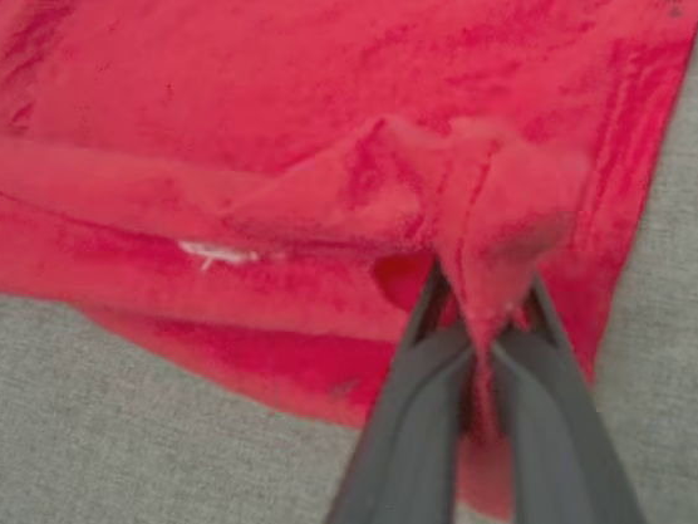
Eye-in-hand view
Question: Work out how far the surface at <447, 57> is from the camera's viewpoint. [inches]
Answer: 8.1

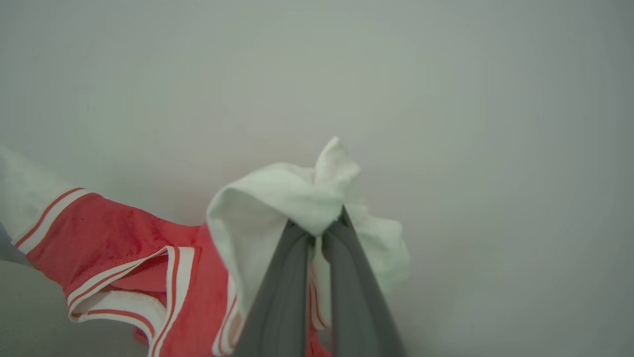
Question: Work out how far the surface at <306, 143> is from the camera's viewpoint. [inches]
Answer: 10.4

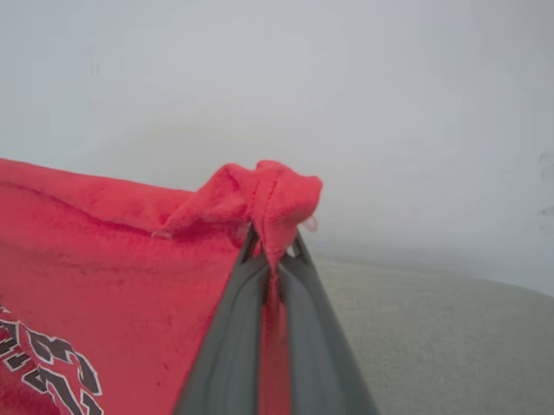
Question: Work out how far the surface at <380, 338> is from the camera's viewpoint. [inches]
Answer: 12.2

